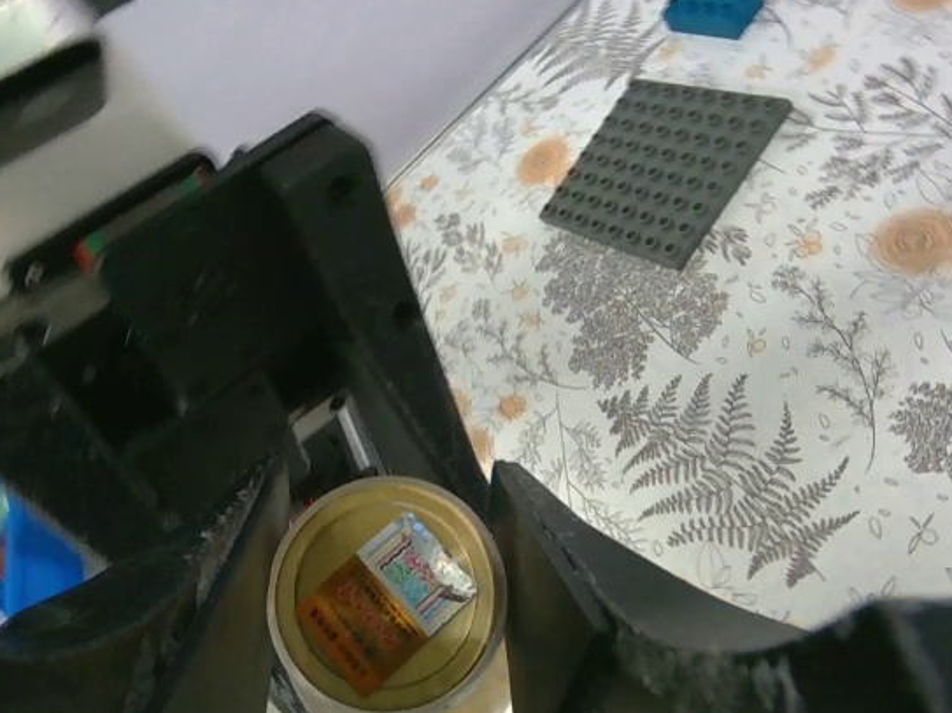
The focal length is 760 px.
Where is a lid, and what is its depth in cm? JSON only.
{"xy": [358, 510], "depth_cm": 12.9}
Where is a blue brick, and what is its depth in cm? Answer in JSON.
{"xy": [714, 7], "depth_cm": 53.6}
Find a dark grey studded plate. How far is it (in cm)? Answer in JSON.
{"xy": [679, 142], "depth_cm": 51.7}
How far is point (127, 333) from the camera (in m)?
0.17
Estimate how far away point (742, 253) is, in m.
0.46
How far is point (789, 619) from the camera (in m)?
0.36
